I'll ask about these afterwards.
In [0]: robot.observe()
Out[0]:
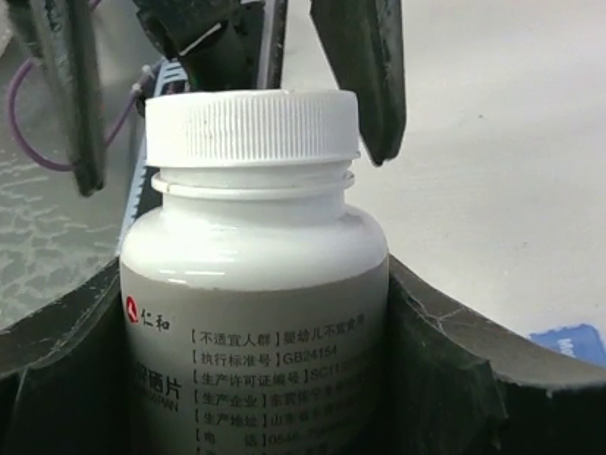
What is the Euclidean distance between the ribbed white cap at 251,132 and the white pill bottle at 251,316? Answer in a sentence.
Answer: I get 28 millimeters.
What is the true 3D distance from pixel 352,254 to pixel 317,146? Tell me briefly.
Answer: ~19 millimeters
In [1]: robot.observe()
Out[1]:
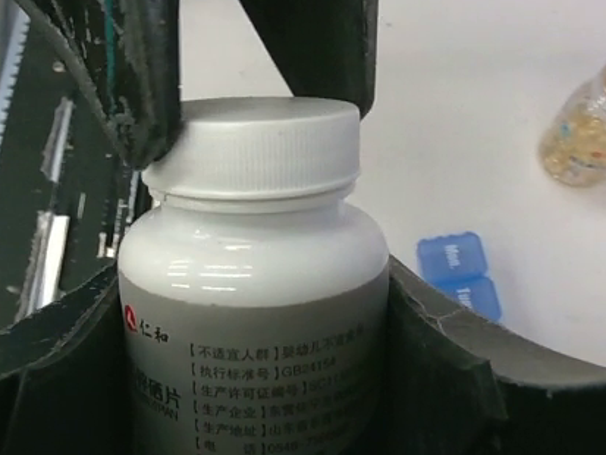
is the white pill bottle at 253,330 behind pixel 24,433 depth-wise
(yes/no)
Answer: yes
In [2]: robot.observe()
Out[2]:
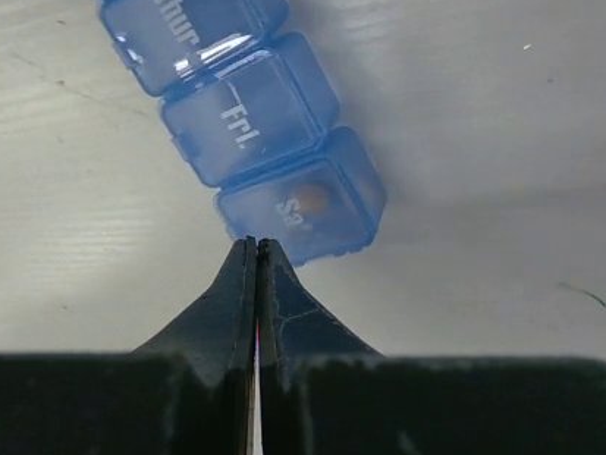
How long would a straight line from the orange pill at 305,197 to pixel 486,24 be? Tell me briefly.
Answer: Around 60 millimeters.
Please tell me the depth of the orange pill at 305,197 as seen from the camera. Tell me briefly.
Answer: Around 149 millimeters.
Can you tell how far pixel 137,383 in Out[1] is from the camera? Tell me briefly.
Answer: Roughly 100 millimeters from the viewpoint.
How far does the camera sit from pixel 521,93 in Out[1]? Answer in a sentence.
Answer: It's roughly 422 millimeters from the lens.
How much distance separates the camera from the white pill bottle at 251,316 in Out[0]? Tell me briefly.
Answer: 87 millimeters.
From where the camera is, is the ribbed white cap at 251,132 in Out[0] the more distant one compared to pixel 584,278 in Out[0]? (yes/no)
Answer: no
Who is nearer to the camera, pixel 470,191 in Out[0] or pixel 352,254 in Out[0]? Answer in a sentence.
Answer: Pixel 352,254 in Out[0] sits closer.
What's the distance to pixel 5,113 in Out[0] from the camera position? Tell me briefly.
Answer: Close to 649 millimeters.
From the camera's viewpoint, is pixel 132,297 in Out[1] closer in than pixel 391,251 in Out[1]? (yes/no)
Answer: yes
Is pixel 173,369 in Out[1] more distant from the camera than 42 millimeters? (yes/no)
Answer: yes
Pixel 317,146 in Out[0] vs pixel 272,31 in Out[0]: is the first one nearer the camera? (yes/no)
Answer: yes
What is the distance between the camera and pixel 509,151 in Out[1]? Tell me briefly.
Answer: About 407 millimeters from the camera.
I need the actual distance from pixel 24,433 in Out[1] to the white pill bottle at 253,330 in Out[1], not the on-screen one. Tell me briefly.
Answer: Somewhere around 35 millimeters.
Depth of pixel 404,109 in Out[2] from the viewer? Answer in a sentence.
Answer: Its depth is about 150 millimeters.
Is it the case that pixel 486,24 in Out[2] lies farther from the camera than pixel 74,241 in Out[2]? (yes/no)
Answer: no
